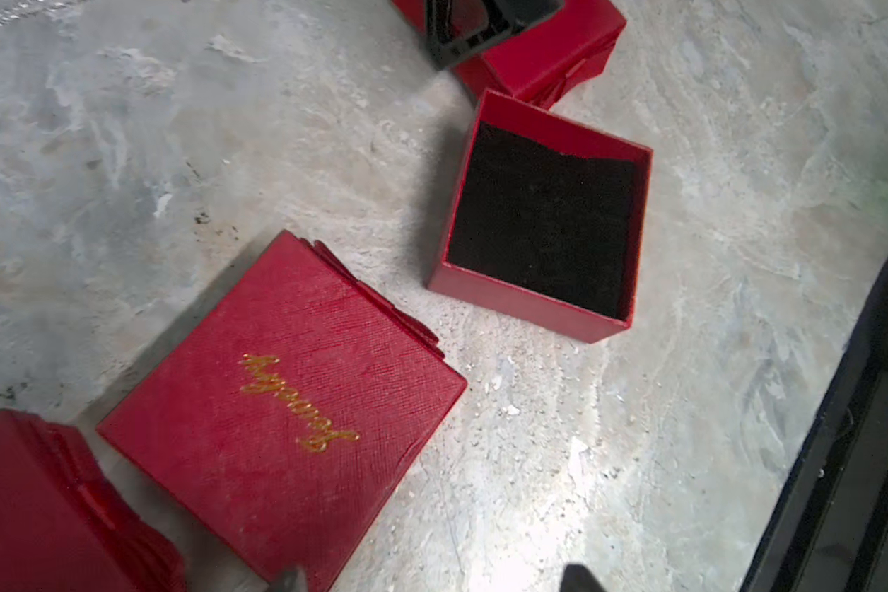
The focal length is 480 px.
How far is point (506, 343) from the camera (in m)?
0.21
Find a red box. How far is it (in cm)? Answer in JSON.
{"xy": [287, 414], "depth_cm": 15.5}
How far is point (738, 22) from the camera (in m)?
0.30
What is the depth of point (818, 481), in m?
0.22
